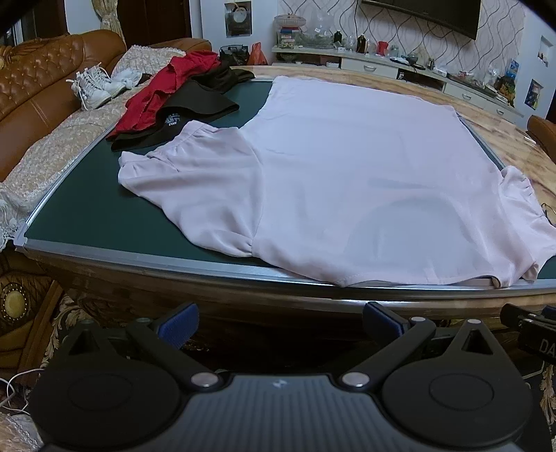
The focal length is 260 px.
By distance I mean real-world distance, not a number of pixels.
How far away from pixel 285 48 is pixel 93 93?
4.693 feet

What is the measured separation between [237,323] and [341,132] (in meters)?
0.330

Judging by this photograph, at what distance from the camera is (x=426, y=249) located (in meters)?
0.241

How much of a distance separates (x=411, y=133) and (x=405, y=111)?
0.126m

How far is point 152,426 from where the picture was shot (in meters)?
0.039

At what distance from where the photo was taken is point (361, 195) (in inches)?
11.43

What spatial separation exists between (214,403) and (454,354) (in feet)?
0.227

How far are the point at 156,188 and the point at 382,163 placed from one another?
0.307m

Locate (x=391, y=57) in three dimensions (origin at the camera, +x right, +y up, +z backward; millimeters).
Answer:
(899, 1489, -1584)

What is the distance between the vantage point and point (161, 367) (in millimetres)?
64

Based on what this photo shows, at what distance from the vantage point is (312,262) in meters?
0.218

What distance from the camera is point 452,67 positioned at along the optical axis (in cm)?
153.4

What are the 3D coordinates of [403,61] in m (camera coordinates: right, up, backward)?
(1.001, 1.456, -1.562)

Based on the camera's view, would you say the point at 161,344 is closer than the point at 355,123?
Yes

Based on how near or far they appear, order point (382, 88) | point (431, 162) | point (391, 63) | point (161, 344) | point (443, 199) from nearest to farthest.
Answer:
point (161, 344) → point (443, 199) → point (431, 162) → point (382, 88) → point (391, 63)

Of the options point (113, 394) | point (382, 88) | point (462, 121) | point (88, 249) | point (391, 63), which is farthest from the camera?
point (391, 63)

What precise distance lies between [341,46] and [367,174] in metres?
2.019

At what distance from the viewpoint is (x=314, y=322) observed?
237mm

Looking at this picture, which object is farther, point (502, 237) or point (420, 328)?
point (502, 237)

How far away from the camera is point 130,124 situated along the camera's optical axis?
1.266 feet

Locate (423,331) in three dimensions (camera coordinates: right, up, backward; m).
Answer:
(0.052, -0.034, -0.080)

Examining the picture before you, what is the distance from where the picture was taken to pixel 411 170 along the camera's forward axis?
335mm
